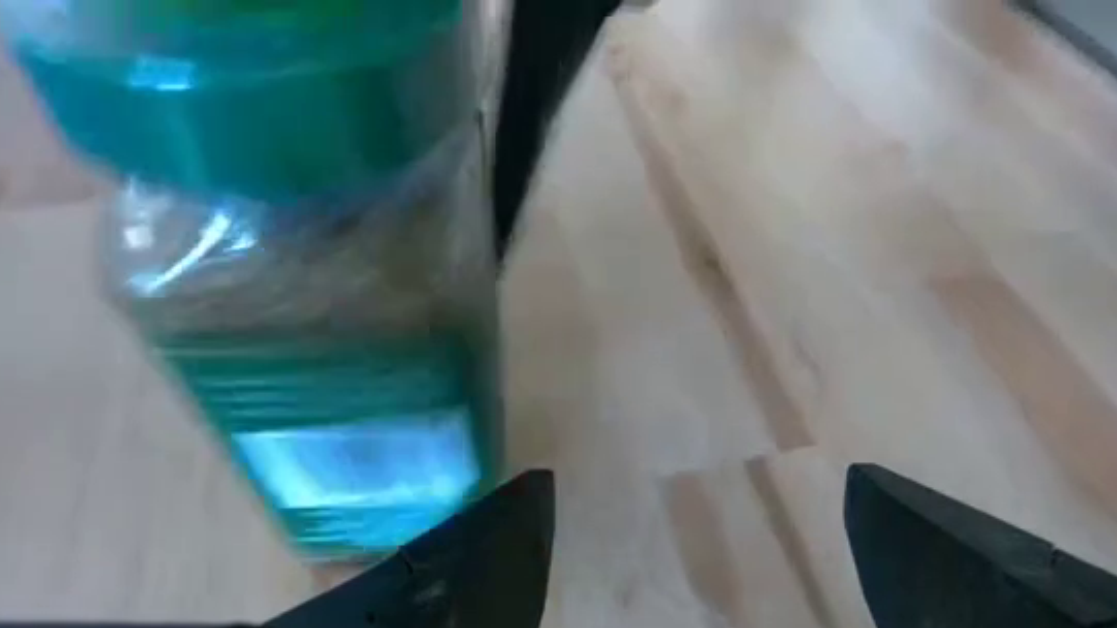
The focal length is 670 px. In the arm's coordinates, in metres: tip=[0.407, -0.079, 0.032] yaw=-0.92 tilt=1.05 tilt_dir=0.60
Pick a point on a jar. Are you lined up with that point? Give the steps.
Jar: pixel (300, 271)
Going straight down, the gripper lands at: (663, 592)
Gap right in the image ≈ -0.053 m
Gap up in the image ≈ 0.004 m
Image right, in the arm's axes = (cos(yaw), sin(yaw)) = (cos(-0.92), sin(-0.92)) = (0.606, -0.796)
Image up, in the arm's axes = (-sin(yaw), cos(yaw)) = (0.796, 0.606)
Move = gap right · image right + gap up · image up = -0.053 · (0.606, -0.796) + 0.004 · (0.796, 0.606) = (-0.029, 0.045) m
Goal = tip + move = (0.407, -0.079) + (-0.029, 0.045) = (0.378, -0.034) m
Length of the move = √((-0.029)² + 0.045²) = 0.054 m
Lined up (within 0.02 m)? 0.054 ≥ 0.02, so no
